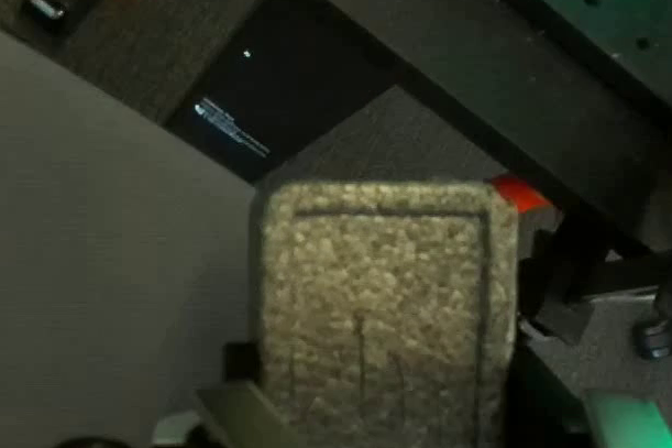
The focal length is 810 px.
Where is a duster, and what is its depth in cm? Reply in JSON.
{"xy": [386, 319], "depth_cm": 15.7}
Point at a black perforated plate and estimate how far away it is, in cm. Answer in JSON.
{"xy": [569, 22], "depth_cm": 28.0}
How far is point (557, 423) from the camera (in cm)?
13.9
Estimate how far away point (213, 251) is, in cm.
23.6
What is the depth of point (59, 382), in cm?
21.5
